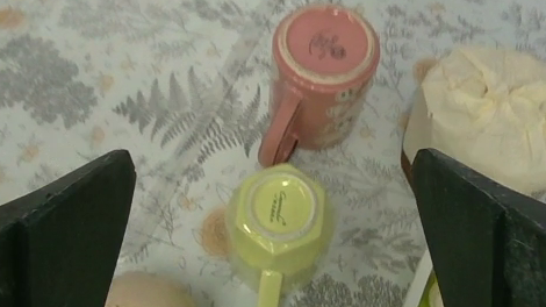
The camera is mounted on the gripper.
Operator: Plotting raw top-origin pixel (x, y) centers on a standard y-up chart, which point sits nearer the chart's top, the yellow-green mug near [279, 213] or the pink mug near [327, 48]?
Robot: The yellow-green mug
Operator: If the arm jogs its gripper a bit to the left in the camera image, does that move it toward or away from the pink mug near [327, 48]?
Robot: Away from
